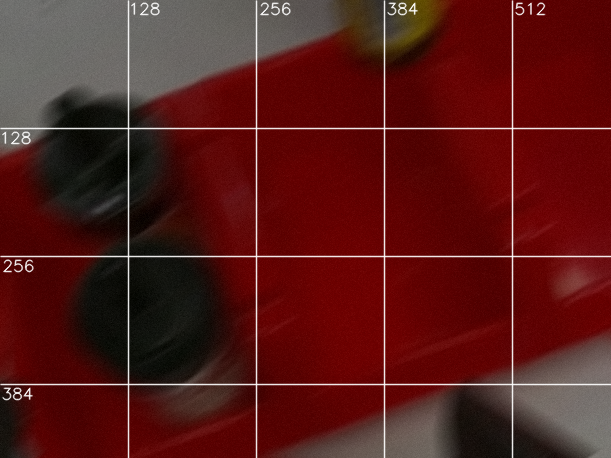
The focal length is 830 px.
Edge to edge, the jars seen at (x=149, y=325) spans 0.057 m.
